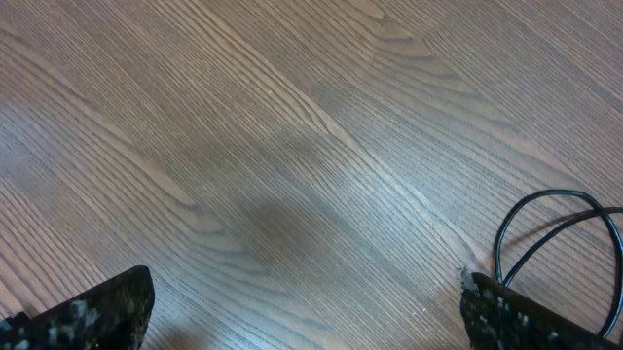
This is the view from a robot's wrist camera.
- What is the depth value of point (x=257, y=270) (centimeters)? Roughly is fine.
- Maybe 32 cm.
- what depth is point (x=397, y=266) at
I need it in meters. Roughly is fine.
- Looks like 0.32 m.
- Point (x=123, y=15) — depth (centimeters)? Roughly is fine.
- Roughly 35 cm from the viewpoint.
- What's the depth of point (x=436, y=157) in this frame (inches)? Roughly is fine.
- Its depth is about 13 in.
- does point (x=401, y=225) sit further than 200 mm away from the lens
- yes
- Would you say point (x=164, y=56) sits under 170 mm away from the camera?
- no
